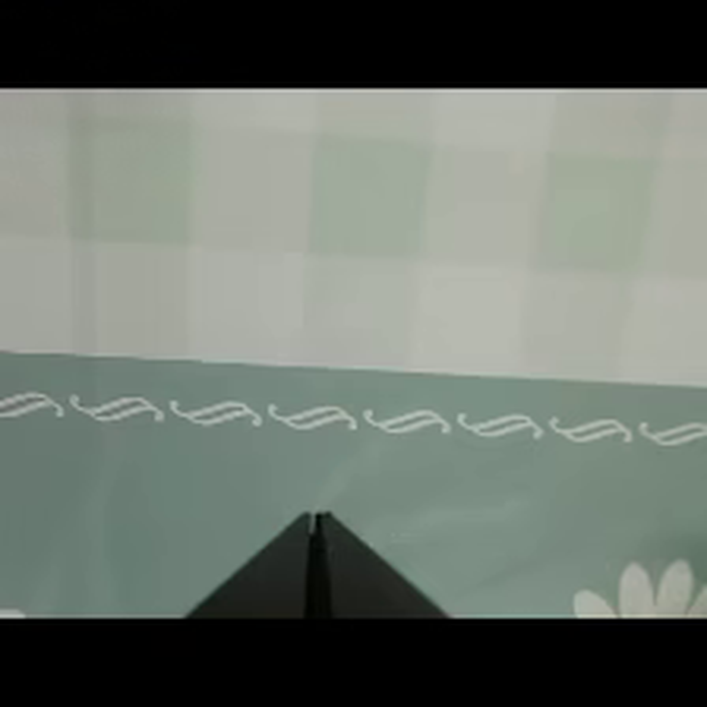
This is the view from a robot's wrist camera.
The distance from the surface at (493, 339) to the surface at (683, 273) is 7.3 cm.
In this image, the depth of the surface at (493, 339) is roughly 27.0 cm.
As far as I can tell, the surface at (285, 231) is 25.5 cm from the camera.
The surface at (244, 478) lies at roughly 27.9 cm from the camera.
The segment joining the surface at (244, 478) and the surface at (146, 197) has a length of 10.9 cm.
As the crow flies, the surface at (168, 298) to the surface at (285, 231) is 4.8 cm.
The surface at (146, 197) has a depth from the camera of 24.9 cm.
